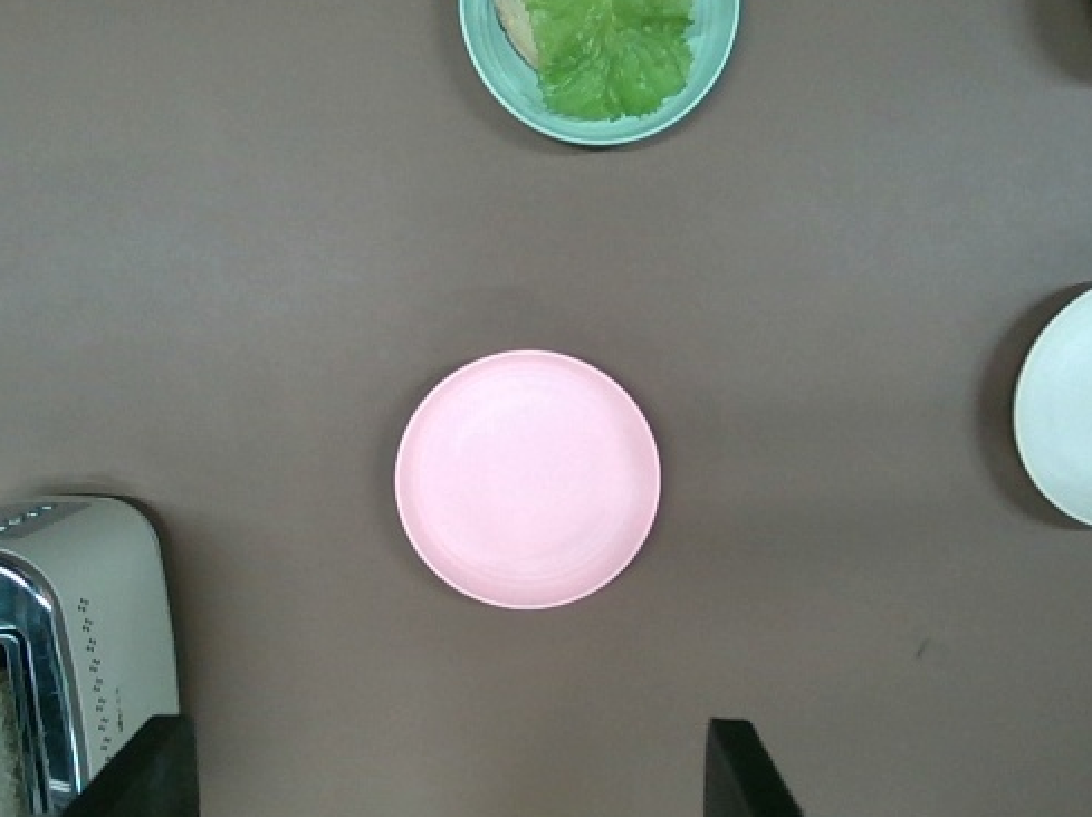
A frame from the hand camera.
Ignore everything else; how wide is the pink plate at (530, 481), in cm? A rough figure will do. 20 cm.
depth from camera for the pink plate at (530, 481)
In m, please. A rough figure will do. 0.68 m.
